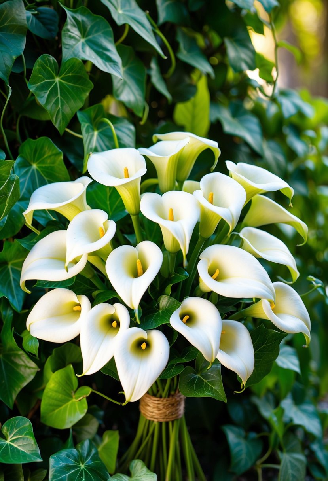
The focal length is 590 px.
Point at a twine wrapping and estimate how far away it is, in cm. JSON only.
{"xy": [162, 407], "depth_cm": 87.1}
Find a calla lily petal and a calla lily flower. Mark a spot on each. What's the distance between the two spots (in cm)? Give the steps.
Calla lily petal: pixel (178, 214), depth ~ 79.2 cm
Calla lily flower: pixel (234, 273), depth ~ 76.8 cm
Gap across the image ~ 10.5 cm
Depth gap = 79.2 - 76.8 = 2.4 cm
Distance = sqrt(gap across the image**2 + depth gap**2) = sqrt(10.5**2 + 2.4**2) = 10.8 cm
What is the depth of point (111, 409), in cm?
109.1
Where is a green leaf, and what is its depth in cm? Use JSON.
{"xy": [60, 87], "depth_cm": 87.4}
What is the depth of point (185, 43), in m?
1.133
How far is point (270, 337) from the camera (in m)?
0.834
